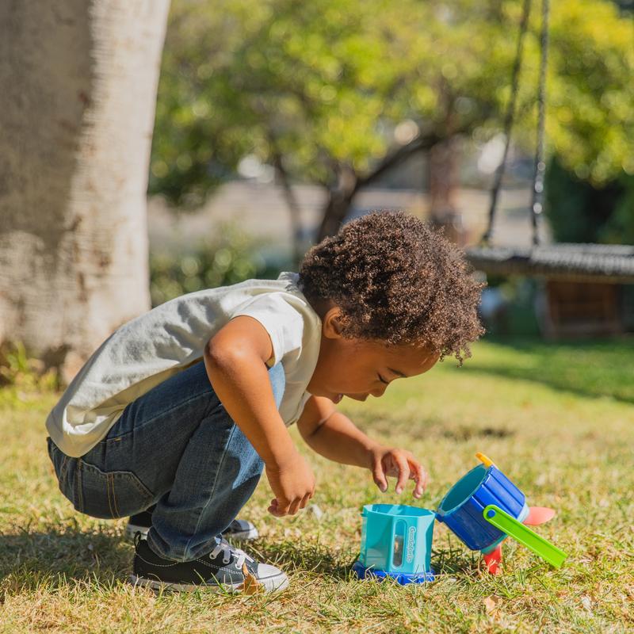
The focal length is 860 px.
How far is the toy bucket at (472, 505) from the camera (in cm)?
209.6
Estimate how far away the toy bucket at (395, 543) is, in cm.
211.7
